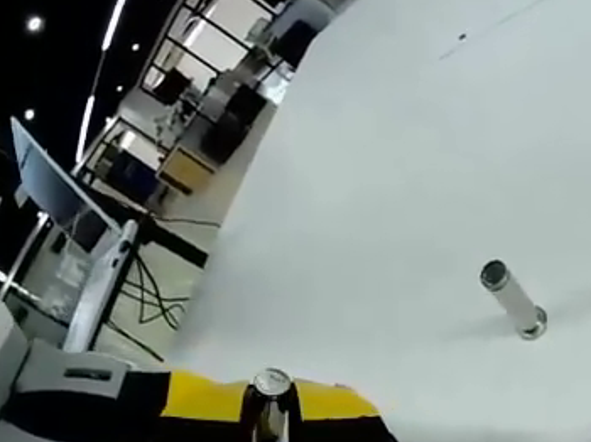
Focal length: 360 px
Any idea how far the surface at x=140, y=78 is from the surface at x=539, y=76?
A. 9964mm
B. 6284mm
B
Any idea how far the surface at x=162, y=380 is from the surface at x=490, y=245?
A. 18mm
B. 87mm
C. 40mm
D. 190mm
D
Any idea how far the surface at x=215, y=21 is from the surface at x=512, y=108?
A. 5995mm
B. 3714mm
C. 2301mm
A
